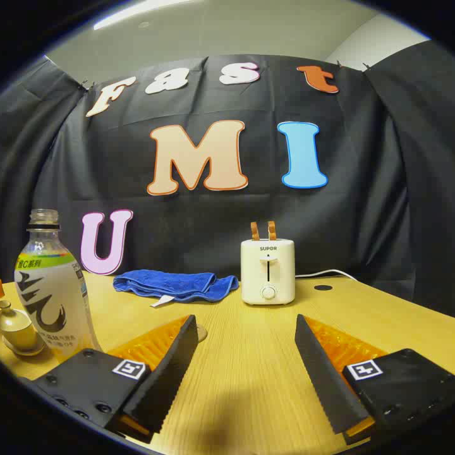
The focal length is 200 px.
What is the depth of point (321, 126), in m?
0.89
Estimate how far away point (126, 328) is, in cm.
29.8
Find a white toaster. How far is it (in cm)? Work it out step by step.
Pixel: (267, 254)
Opposite edges: (241, 272), (294, 272)
Size in pixels = 294 - 241 = 53 px
Actual size ~ 12.4 cm
Distance from the camera = focal length * actual size / size in pixels = 200 * 12.4 / 53 = 46.8 cm
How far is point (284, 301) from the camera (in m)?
0.44
